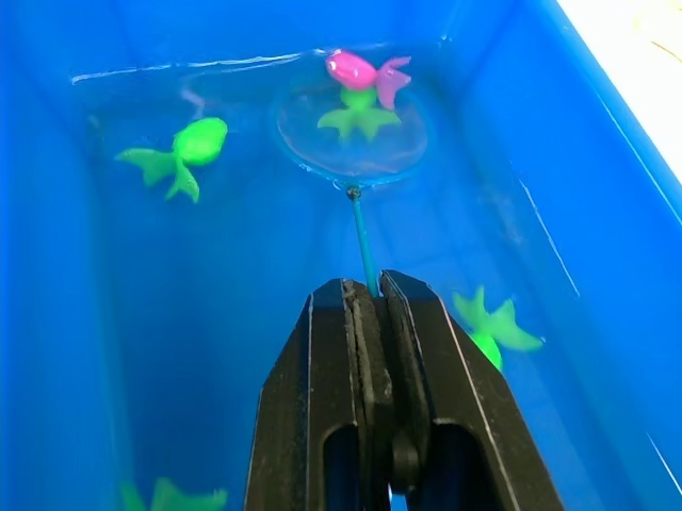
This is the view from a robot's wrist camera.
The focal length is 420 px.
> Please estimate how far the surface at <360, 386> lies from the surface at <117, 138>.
162 mm.
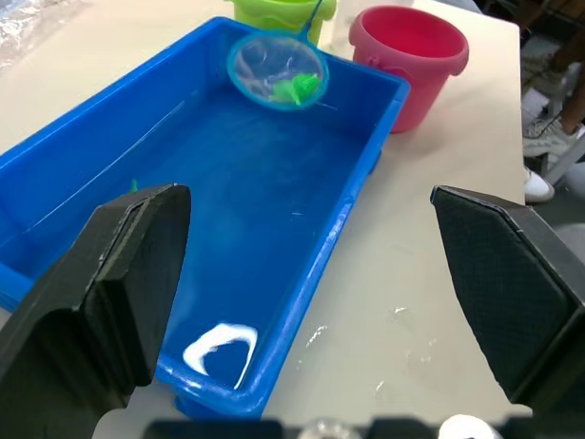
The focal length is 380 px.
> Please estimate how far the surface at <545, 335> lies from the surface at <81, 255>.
77 mm.
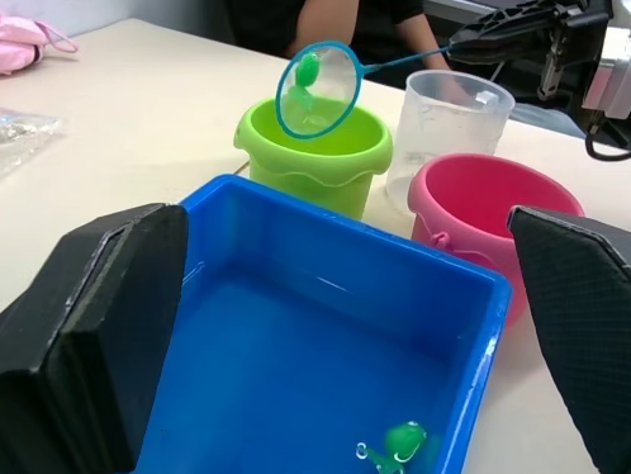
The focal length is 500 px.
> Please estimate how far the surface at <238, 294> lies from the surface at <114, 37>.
644 mm.
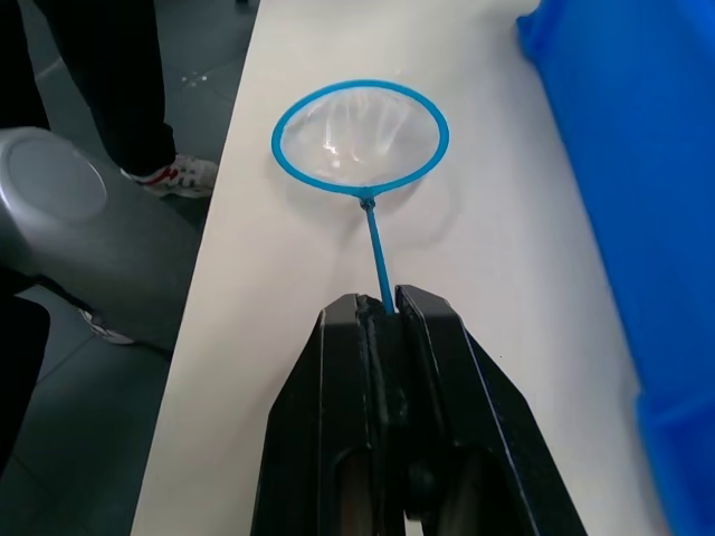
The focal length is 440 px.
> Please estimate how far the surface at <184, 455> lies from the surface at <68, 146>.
248 mm.
